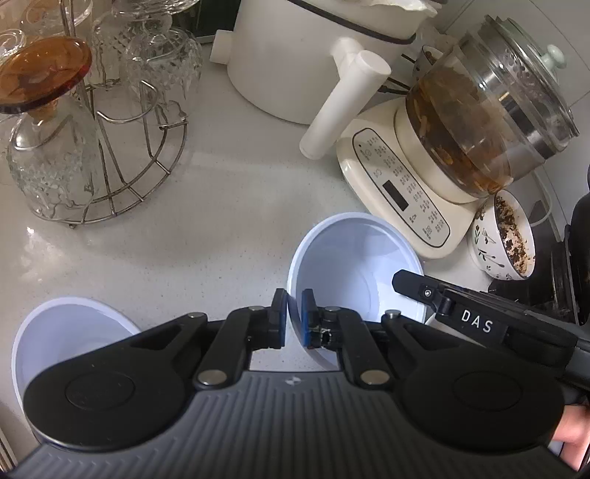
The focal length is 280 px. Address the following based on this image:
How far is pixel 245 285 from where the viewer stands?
20.9 centimetres

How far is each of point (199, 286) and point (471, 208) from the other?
12.07 inches

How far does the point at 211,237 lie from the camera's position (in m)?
0.21

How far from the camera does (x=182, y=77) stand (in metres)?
0.17

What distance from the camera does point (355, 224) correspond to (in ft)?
0.65

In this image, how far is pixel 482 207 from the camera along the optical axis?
11.29 inches

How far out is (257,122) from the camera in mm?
264

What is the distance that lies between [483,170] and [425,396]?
0.25 metres

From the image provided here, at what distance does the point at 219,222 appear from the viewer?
0.714 feet

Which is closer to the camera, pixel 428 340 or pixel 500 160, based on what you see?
pixel 428 340

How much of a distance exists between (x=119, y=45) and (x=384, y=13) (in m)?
0.19

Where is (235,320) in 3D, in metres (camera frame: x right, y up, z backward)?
(-0.021, -0.031, -0.095)

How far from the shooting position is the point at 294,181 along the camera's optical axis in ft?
0.84

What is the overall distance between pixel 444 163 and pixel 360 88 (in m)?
0.13

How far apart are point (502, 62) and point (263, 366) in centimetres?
30.9

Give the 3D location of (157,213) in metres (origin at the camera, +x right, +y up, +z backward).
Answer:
(-0.108, 0.015, -0.202)

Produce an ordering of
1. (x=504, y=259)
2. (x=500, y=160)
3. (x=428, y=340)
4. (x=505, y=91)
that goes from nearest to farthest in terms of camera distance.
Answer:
(x=428, y=340) < (x=505, y=91) < (x=500, y=160) < (x=504, y=259)

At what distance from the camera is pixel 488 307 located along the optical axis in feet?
0.35

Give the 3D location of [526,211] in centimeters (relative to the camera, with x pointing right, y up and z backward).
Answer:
(49.8, 4.5, -44.1)

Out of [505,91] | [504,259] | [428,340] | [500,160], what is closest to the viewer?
[428,340]

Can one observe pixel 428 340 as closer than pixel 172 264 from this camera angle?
Yes

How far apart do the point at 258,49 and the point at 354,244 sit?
0.617ft
